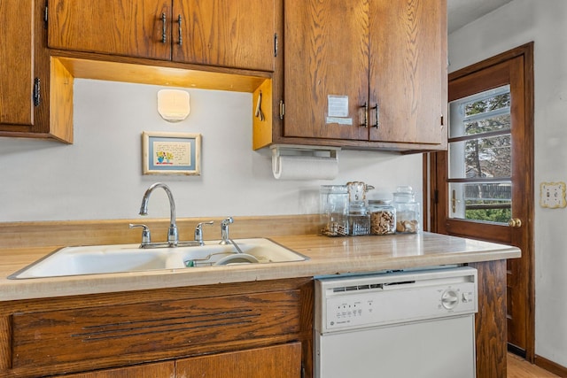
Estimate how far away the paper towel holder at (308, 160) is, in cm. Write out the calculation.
Opposite edges: (271, 162), (338, 162)
True size ≈ 33.3 cm
Size in the image = 338 - 271 = 67 px
Focal length ≈ 340 px
Distance from the camera = focal length * true size / size in the image = 340 * 33.3 / 67 = 169.0 cm
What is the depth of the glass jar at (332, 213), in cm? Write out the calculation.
Opposite edges: (334, 185), (334, 236)
True size ≈ 25.8 cm
Size in the image = 236 - 185 = 51 px
Distance from the camera = focal length * true size / size in the image = 340 * 25.8 / 51 = 172.0 cm
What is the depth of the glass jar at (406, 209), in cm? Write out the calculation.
Opposite edges: (404, 186), (409, 233)
True size ≈ 25.1 cm
Size in the image = sqrt((409 - 404)^2 + (233 - 186)^2) = 47 px
Distance from the camera = focal length * true size / size in the image = 340 * 25.1 / 47 = 181.6 cm
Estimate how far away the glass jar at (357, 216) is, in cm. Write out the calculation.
Opposite edges: (358, 201), (359, 235)
True size ≈ 17.4 cm
Size in the image = sqrt((359 - 358)^2 + (235 - 201)^2) = 34 px
Distance from the camera = focal length * true size / size in the image = 340 * 17.4 / 34 = 174.0 cm
